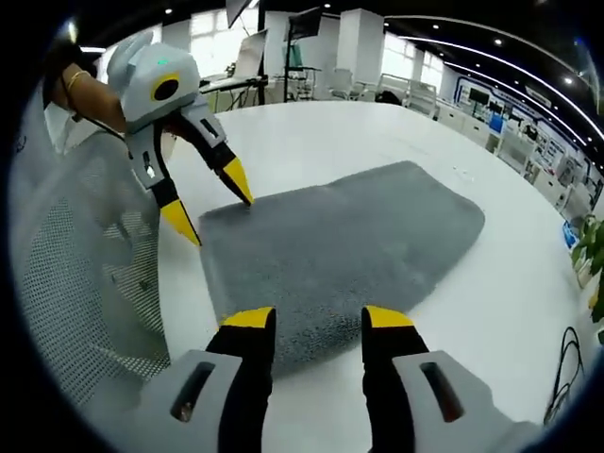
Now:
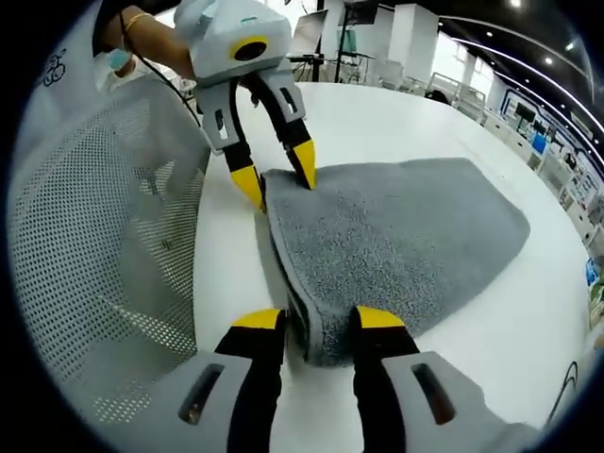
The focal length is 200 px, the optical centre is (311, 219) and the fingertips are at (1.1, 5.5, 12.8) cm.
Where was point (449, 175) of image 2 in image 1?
[389, 183]
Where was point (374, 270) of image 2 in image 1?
[312, 291]
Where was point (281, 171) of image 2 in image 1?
[222, 208]
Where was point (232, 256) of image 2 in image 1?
[188, 292]
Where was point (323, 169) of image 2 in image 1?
[258, 199]
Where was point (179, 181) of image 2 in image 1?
[142, 227]
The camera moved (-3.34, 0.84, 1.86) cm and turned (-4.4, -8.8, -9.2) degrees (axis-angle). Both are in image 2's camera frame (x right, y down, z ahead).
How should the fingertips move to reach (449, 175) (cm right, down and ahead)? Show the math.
Match in image 1: (389, 183)
Lens distortion: too large to triangulate
Depth by eye ≈ 23.1 cm
Right of the camera ≈ 19.8 cm
Down from the camera ≈ -6.4 cm
Offset = (right, down, depth) − fingertips = (19.8, -6.4, 23.1) − (1.1, 5.5, 12.8) = (18.7, -11.9, 10.3) cm
Between the fingers? no
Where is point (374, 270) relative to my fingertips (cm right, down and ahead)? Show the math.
Match in image 1: (312, 291)
Lens distortion: too large to triangulate
Depth by eye ≈ 13.4 cm
Right of the camera ≈ 4.5 cm
Down from the camera ≈ 3.6 cm
Offset = (right, down, depth) − fingertips = (4.5, 3.6, 13.4) − (1.1, 5.5, 12.8) = (3.4, -1.9, 0.6) cm
Between the fingers? no
